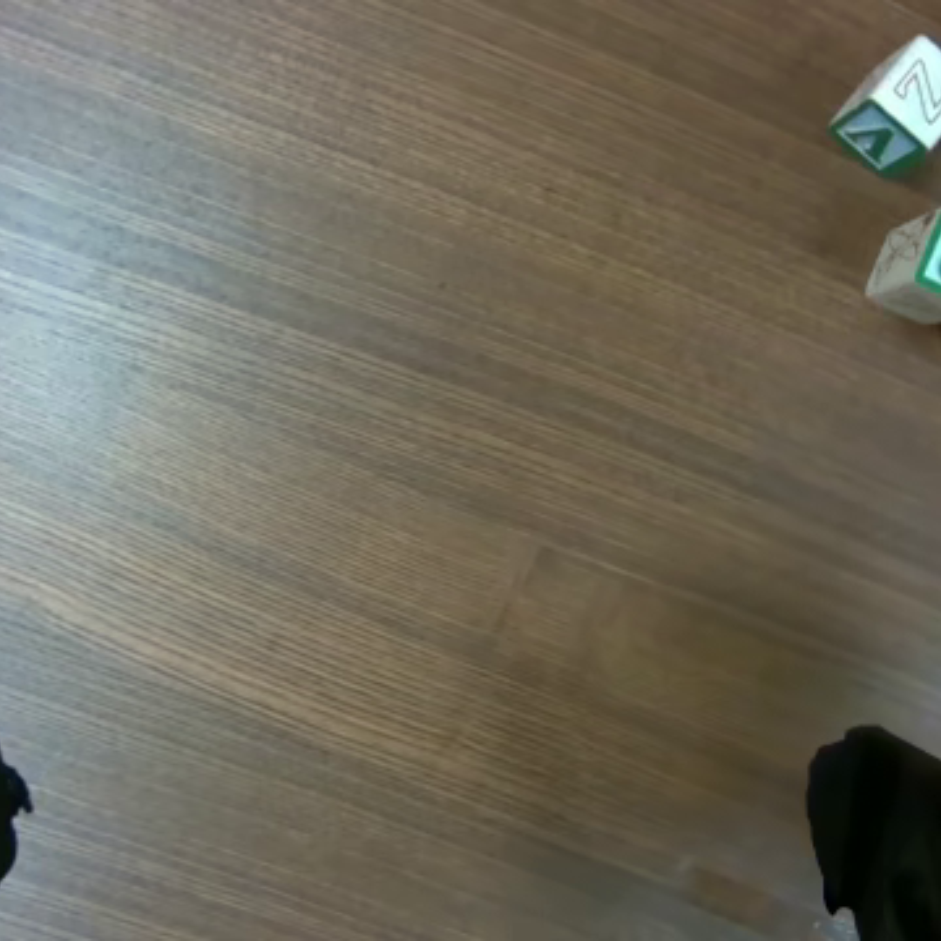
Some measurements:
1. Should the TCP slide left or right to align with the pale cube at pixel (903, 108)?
Right
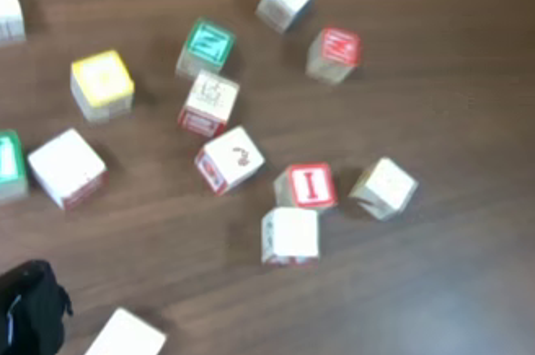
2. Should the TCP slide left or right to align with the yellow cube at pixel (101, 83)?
Left
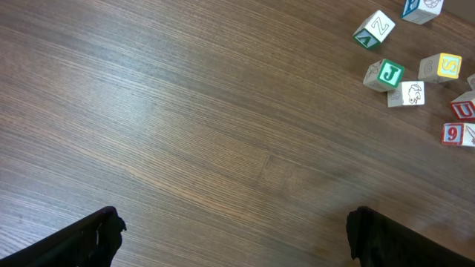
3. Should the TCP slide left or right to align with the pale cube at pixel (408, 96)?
Right
